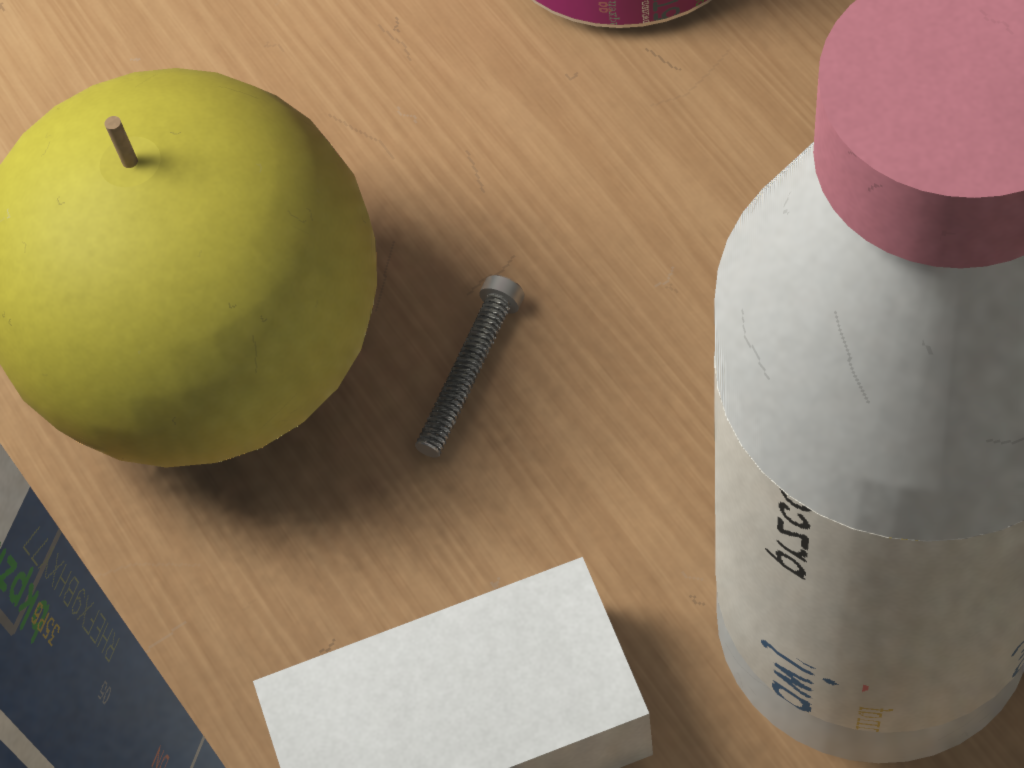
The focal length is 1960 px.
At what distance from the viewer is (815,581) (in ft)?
0.85

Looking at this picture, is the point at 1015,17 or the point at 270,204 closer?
the point at 1015,17

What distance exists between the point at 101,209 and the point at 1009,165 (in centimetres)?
15.7

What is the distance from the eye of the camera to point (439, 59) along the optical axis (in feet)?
1.28

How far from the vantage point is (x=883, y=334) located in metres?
0.22

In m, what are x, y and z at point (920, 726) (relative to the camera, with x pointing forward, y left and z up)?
(0.298, -0.062, -0.052)

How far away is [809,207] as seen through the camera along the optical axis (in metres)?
0.22

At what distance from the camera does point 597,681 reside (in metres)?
0.30

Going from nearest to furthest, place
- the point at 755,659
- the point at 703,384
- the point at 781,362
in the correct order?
the point at 781,362 < the point at 755,659 < the point at 703,384

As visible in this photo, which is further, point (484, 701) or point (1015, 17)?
point (484, 701)

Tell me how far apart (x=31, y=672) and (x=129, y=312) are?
0.347 feet

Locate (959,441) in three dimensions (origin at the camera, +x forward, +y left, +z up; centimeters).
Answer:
(22.2, -5.1, -0.7)

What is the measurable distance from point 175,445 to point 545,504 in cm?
6.5

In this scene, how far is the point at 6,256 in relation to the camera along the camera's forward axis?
310mm

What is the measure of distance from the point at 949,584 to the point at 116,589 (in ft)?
0.51

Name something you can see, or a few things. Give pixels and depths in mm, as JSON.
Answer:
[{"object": "bolt", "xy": [469, 361], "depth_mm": 349}]

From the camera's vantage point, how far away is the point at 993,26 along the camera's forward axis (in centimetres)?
20.4

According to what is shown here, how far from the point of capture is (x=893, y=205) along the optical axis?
0.654 ft
